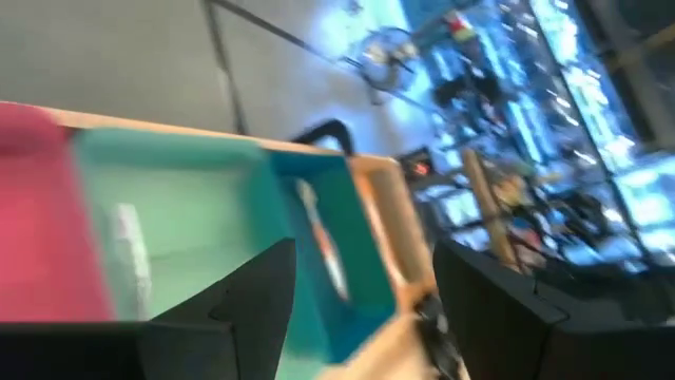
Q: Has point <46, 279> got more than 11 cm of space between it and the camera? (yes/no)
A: Yes.
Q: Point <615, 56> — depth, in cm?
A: 346.0
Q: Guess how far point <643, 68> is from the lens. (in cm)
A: 336.0
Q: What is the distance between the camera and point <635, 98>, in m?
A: 3.411
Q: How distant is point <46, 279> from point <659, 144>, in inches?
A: 181.7
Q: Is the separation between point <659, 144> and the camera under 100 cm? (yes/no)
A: No.
